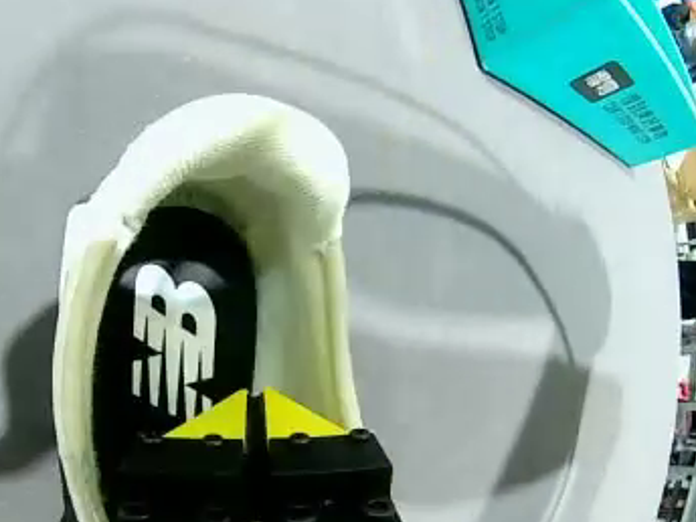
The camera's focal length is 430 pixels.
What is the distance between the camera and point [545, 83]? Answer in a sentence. The z-distance from the camera to point [545, 83] is 331 mm.
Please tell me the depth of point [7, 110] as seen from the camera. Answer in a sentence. Point [7, 110] has a depth from the camera of 137 mm.
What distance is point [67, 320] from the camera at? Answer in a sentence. The camera sees point [67, 320] at a depth of 79 mm.
